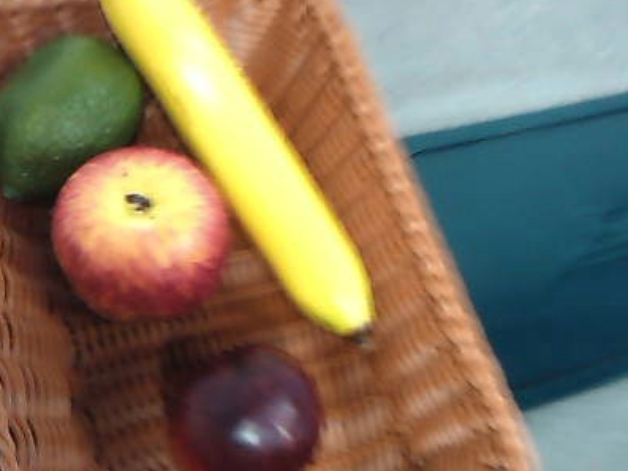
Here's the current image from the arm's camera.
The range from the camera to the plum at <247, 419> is 26.1 centimetres.
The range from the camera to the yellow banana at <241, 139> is 31.3 centimetres.
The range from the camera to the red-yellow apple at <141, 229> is 27.0 centimetres.
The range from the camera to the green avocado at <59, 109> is 29.3 centimetres.
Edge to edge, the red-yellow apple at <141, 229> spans 6.8 centimetres.
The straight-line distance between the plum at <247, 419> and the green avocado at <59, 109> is 15.1 centimetres.
